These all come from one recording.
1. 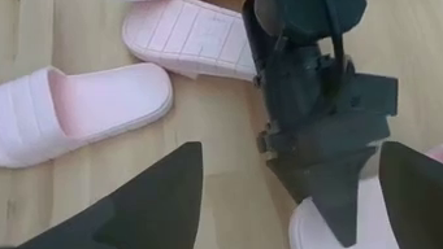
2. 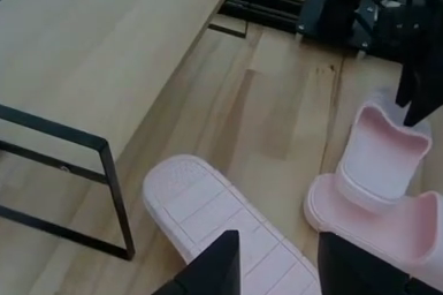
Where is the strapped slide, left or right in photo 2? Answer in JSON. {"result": "right"}
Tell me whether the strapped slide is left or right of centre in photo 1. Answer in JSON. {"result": "left"}
